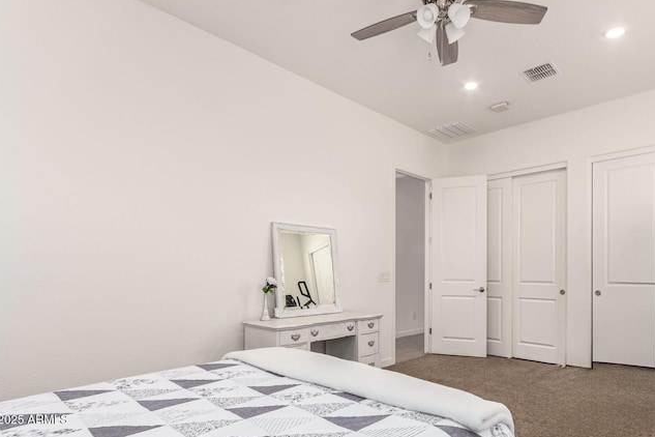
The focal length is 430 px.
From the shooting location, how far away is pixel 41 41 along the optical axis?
8.06 ft

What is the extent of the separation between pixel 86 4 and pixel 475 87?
10.9ft

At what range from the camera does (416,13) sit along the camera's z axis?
96.9 inches

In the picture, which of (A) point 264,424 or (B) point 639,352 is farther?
(B) point 639,352

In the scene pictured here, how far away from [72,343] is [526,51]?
3885mm

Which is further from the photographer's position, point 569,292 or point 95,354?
point 569,292

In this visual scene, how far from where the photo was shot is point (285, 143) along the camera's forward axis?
385 centimetres

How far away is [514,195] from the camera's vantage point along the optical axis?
531cm

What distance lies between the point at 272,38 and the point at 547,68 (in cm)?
242

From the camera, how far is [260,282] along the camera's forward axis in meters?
3.55

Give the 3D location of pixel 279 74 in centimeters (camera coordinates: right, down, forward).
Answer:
(-43, -130, 382)

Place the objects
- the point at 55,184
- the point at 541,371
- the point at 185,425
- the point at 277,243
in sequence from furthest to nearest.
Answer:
the point at 541,371 > the point at 277,243 > the point at 55,184 > the point at 185,425

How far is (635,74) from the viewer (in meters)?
3.87

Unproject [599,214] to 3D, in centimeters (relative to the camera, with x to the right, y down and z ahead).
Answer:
(291, -4, 457)

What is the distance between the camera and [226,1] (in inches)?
114

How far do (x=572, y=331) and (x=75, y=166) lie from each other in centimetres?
494

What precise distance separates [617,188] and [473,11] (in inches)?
125

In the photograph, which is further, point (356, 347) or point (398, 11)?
point (356, 347)

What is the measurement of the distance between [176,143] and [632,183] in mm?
4425

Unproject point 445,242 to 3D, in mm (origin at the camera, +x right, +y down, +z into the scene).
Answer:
(1538, 317, 5553)

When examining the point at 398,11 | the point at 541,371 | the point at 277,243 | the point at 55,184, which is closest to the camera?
the point at 55,184

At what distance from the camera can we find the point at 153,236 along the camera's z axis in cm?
288

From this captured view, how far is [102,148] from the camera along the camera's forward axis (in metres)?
2.67
